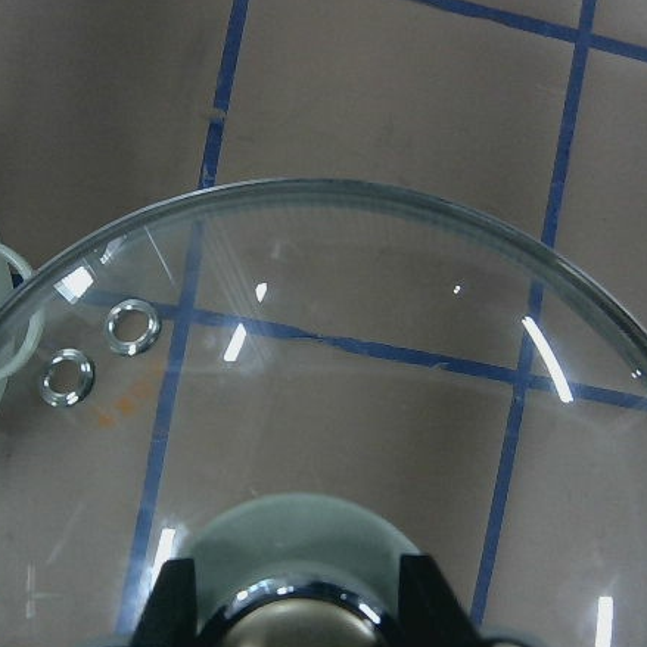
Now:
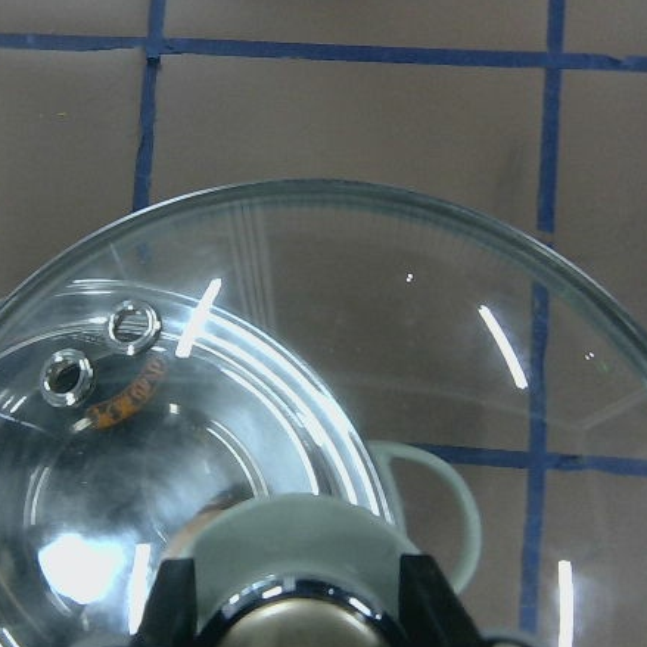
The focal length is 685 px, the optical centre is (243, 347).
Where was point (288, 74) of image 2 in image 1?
out of view
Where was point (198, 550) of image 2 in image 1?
moved
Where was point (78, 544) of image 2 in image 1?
out of view
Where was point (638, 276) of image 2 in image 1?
[295, 162]
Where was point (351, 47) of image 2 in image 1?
out of view
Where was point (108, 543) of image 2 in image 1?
out of view
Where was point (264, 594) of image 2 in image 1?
moved
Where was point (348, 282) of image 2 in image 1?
[28, 123]
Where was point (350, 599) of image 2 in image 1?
moved
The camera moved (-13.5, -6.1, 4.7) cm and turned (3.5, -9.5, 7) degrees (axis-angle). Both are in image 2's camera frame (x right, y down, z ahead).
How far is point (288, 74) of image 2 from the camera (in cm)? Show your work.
In image 1: out of view, so can't triangulate
Depth by eye: about 41.8 cm
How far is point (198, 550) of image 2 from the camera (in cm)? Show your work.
In image 1: it moved, so can't triangulate
Depth by eye: about 15.5 cm
